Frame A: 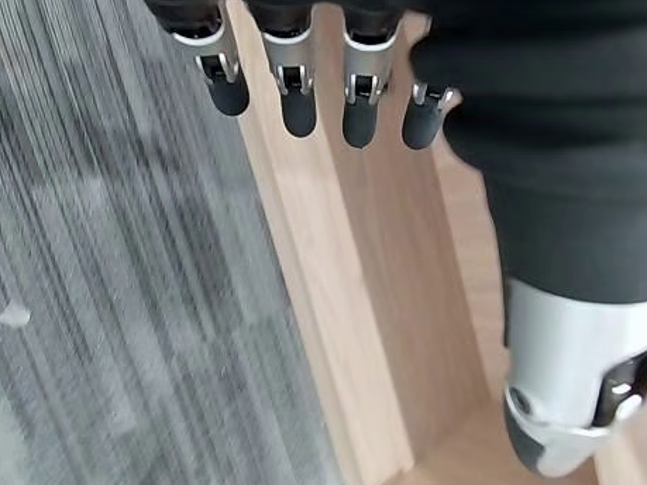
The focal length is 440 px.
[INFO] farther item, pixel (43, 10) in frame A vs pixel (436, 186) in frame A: pixel (436, 186) in frame A
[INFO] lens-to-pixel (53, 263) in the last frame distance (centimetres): 52.4
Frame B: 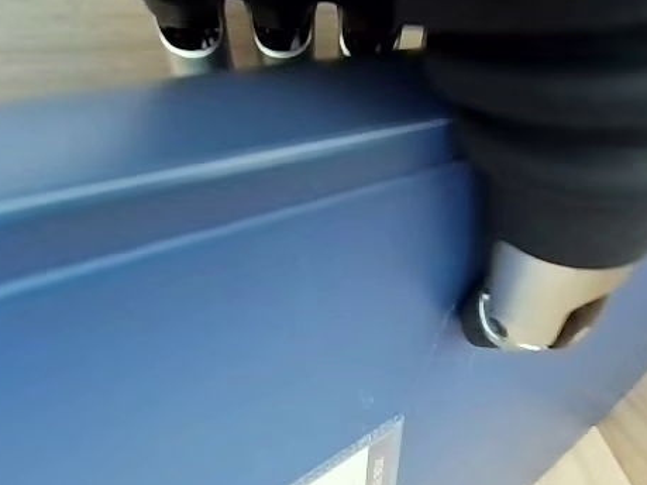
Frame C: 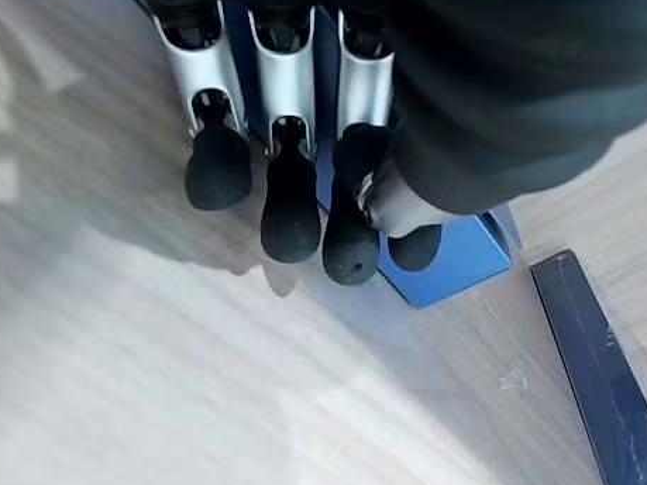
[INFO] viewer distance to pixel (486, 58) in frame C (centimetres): 5.3
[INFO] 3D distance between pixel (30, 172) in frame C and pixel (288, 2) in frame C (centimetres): 6.0
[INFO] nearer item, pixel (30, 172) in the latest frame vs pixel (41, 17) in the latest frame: pixel (30, 172) in the latest frame
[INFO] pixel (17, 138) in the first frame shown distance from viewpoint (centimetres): 51.2
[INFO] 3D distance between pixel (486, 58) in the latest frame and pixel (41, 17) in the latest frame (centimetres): 11.2
